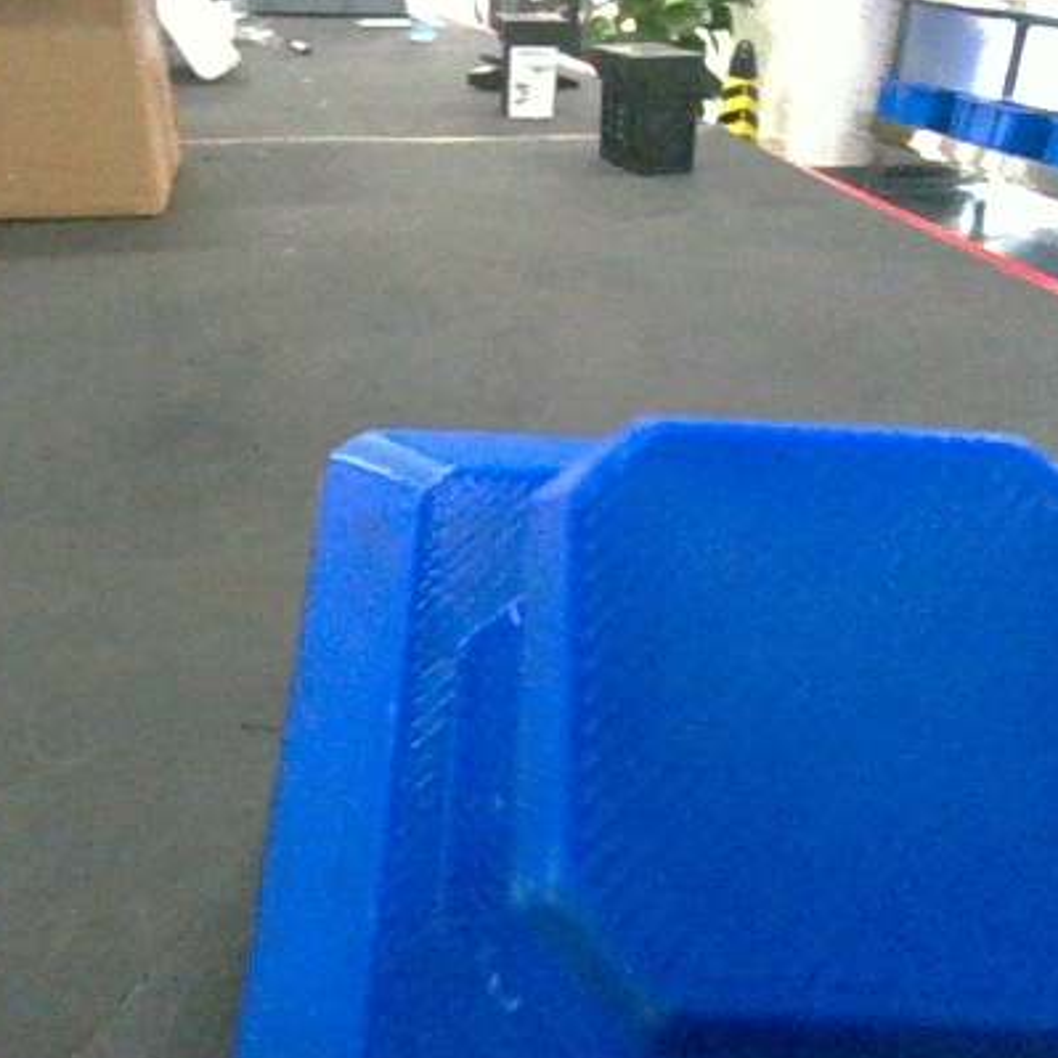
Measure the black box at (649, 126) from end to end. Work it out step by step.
Actual size: about 14.8 cm
Edge pixels: (649, 43), (649, 173)
Apparent size = 173 - 43 = 130 px
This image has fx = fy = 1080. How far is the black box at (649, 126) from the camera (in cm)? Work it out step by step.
Depth = focal length * actual size / apparent size = 1080 * 14.8 / 130 = 123.0 cm
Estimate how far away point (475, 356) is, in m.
0.778
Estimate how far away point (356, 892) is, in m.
0.069
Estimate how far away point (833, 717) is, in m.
0.067
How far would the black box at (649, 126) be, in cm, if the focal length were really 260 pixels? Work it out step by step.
Depth = focal length * actual size / apparent size = 260 * 14.8 / 130 = 29.6 cm
